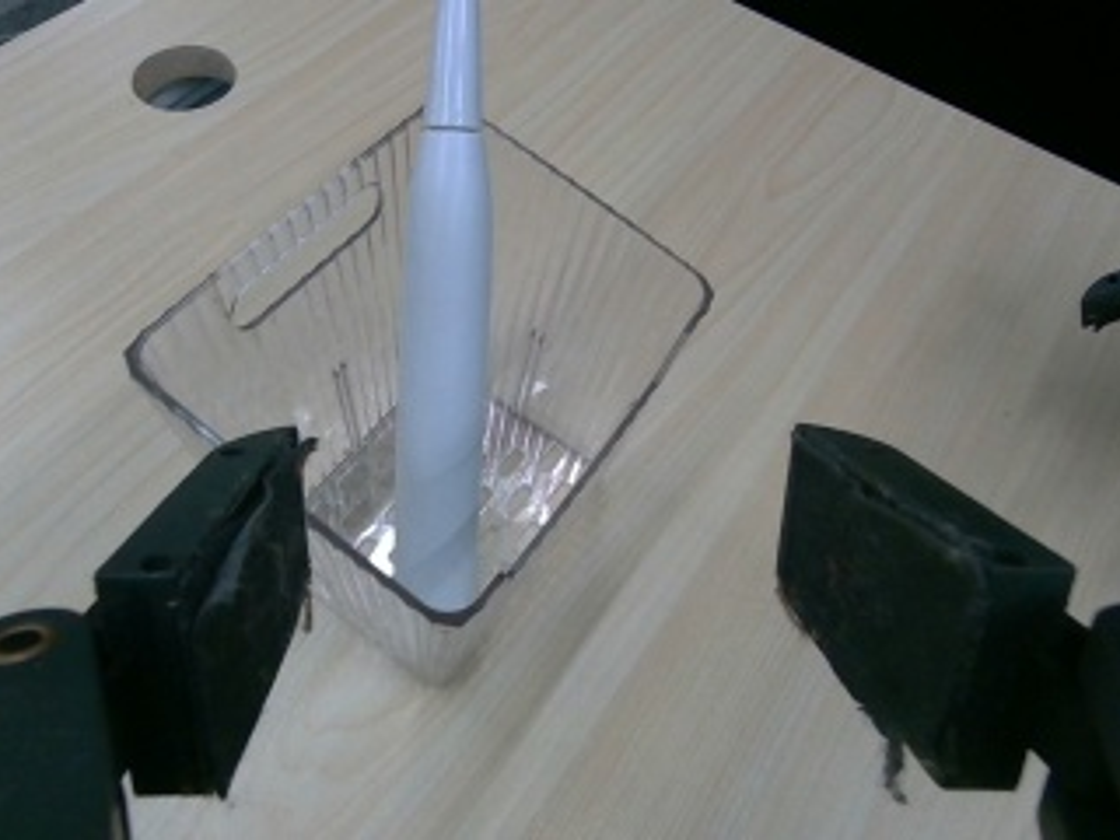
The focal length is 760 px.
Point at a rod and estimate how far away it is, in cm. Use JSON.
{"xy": [446, 351], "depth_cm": 19.9}
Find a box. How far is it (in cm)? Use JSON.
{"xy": [274, 295], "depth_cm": 18.7}
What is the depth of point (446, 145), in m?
0.19
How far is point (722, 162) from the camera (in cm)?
37.1
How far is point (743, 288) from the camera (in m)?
0.33
